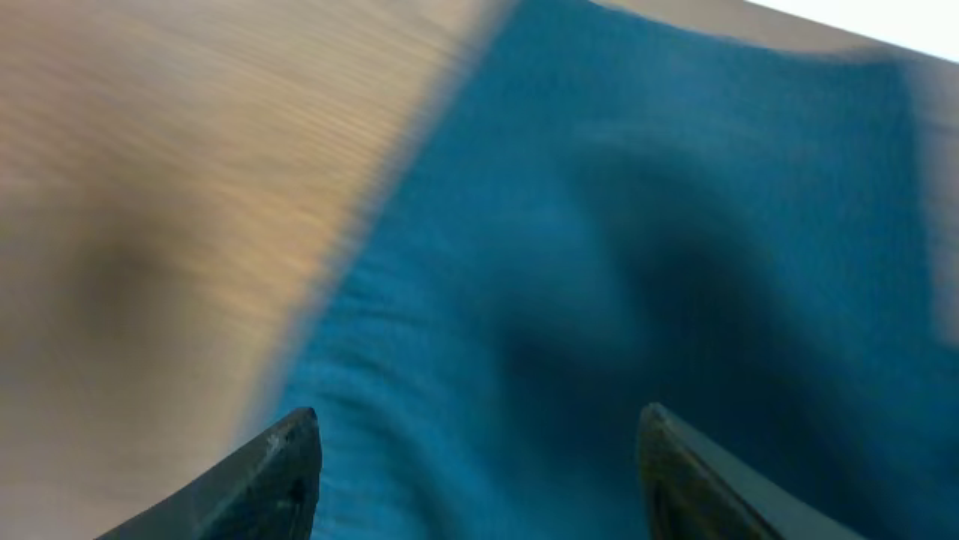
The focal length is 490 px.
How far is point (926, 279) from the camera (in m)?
0.266
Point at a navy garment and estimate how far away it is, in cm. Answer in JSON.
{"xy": [648, 240], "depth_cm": 27.1}
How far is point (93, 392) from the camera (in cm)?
22.9
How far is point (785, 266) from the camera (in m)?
0.267
